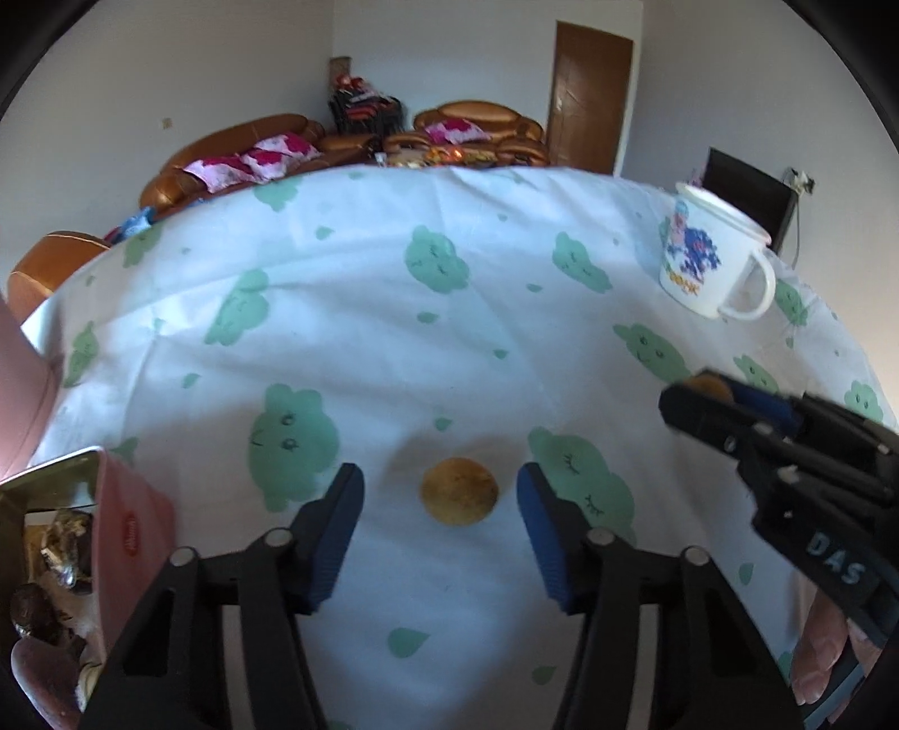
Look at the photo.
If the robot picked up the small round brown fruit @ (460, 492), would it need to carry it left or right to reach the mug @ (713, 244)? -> right
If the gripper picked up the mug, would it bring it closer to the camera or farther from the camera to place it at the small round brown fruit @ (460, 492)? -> closer
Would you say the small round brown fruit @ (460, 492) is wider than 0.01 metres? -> yes
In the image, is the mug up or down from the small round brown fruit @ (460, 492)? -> up
